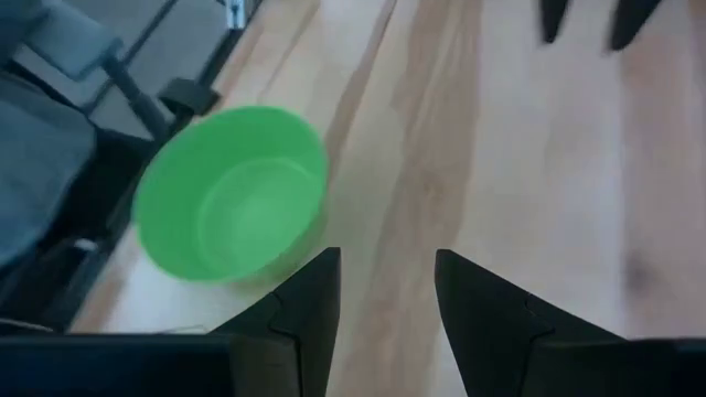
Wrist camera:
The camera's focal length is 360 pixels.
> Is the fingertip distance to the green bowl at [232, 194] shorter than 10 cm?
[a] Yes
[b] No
b
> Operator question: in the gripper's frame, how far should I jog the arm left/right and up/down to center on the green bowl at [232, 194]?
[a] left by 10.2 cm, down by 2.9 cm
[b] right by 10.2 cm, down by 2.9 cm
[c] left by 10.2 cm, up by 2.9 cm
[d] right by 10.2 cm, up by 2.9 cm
a
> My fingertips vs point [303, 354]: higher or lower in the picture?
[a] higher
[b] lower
a
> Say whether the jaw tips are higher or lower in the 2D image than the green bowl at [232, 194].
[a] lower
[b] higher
a
